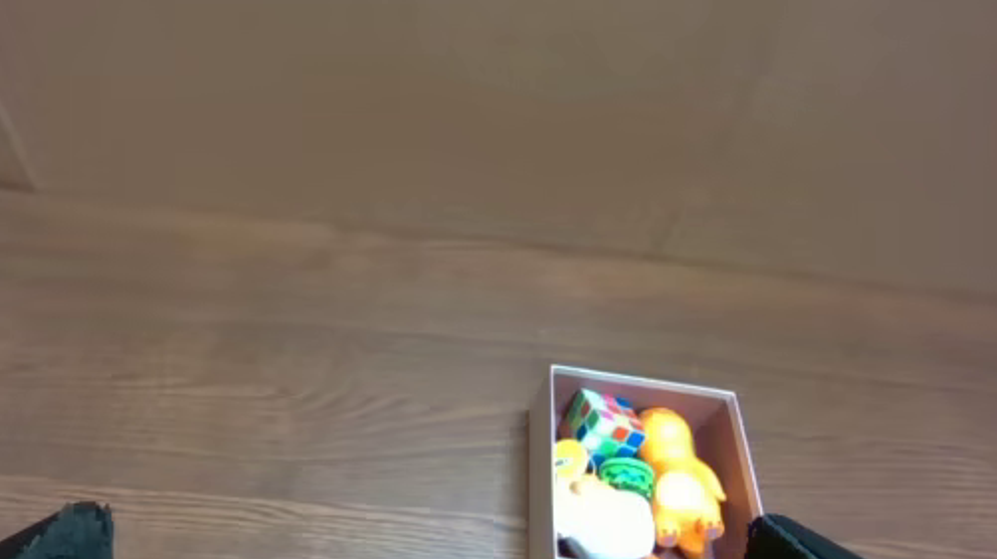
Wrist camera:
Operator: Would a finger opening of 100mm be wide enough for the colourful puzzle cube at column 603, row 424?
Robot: Yes.
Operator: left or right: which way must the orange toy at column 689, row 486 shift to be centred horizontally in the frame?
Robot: Left.
